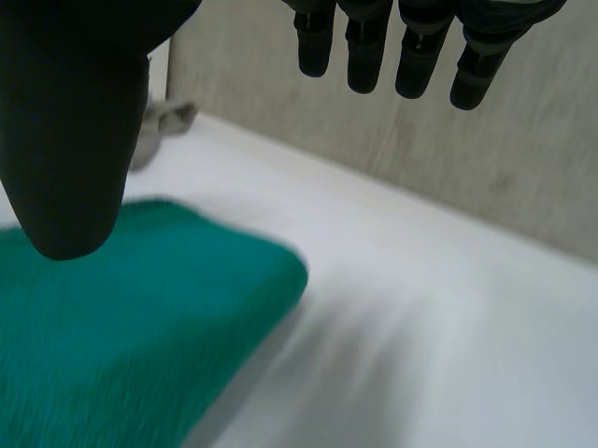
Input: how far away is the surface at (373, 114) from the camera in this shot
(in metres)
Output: 0.671 metres
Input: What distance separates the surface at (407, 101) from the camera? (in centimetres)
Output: 63.3 centimetres
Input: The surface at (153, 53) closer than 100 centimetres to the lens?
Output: yes
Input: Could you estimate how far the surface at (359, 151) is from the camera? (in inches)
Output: 27.7 inches
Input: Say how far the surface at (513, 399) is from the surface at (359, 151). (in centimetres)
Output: 51.9 centimetres
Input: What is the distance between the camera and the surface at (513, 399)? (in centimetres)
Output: 25.2 centimetres
